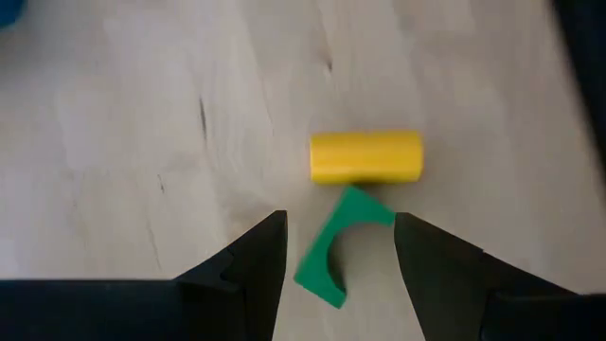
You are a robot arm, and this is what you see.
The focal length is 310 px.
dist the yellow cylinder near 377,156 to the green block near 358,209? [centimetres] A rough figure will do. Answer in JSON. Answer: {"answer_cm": 3}
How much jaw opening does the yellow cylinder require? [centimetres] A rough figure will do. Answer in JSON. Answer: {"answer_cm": 3}
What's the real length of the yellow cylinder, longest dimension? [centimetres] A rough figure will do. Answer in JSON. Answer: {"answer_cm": 6}
